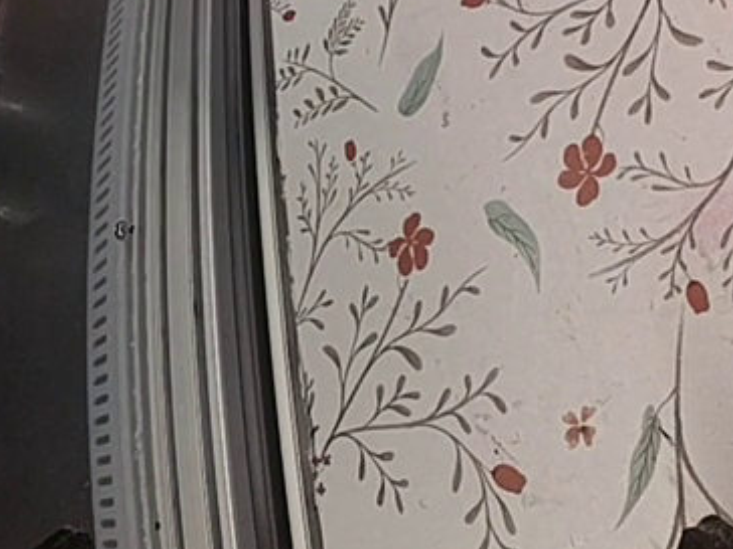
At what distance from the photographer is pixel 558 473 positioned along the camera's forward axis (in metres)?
0.171

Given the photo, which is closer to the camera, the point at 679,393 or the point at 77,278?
the point at 679,393

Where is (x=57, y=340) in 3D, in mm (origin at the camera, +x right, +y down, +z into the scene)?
(-194, 44, 403)

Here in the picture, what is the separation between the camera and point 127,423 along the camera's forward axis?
323 mm

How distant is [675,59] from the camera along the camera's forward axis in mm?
165

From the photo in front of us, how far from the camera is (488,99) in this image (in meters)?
0.207

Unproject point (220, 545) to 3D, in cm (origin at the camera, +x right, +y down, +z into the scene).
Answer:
(-5.9, 11.1, 26.2)

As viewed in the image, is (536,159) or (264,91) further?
(264,91)

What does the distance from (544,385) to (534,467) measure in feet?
0.074

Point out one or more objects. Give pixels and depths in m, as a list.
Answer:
- metal rail (166, 248): 0.324 m

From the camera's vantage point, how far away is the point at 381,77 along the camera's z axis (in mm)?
242

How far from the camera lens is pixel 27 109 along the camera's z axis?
1.805 feet

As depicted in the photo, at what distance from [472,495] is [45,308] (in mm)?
342

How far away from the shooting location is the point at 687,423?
0.492ft

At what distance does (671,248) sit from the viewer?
16.0 cm

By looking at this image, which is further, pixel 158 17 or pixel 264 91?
pixel 158 17

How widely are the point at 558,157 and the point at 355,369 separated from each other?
9.5 cm

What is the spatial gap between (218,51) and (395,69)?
0.437ft
